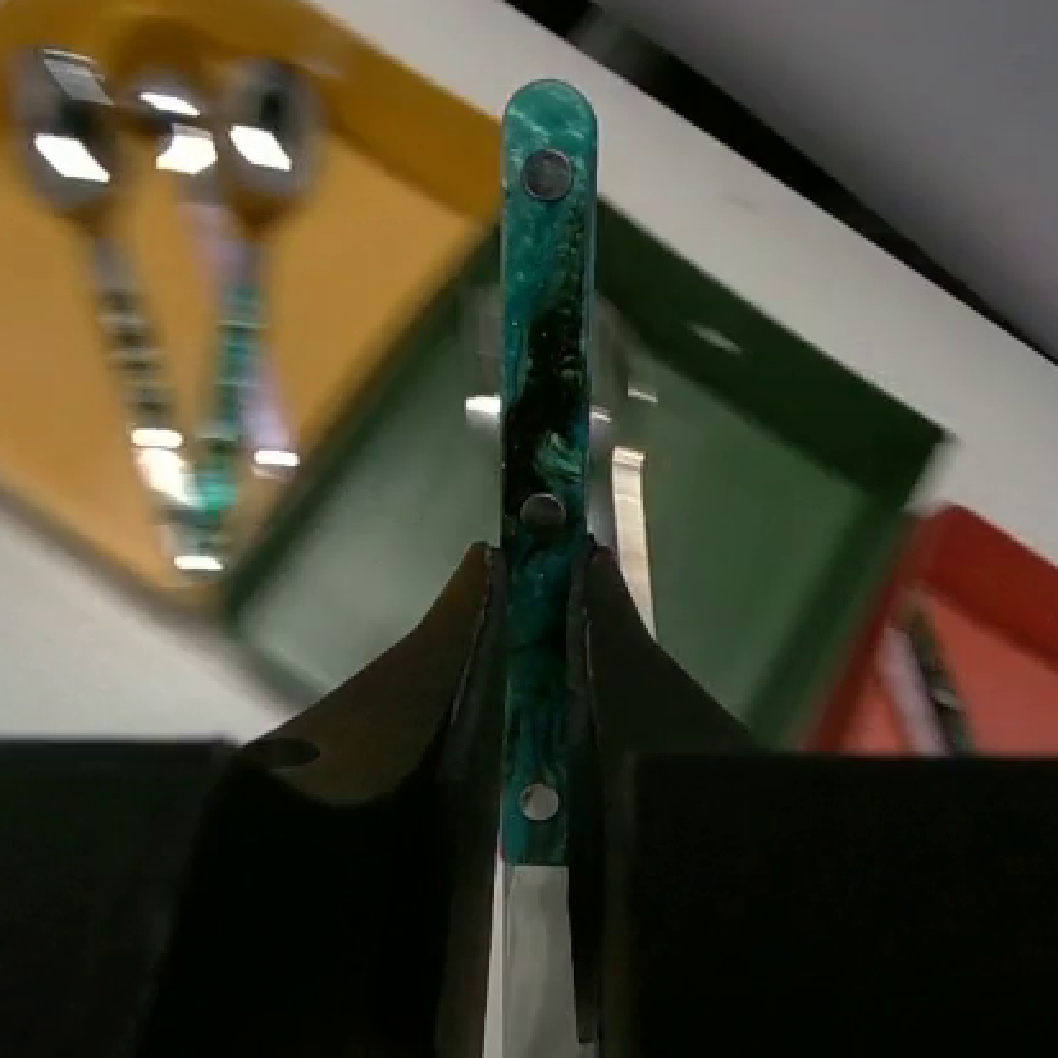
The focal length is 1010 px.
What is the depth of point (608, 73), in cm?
45.7
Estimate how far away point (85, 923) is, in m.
0.031
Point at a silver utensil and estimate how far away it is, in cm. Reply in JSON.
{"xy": [60, 96], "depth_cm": 36.6}
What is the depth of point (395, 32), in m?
0.438
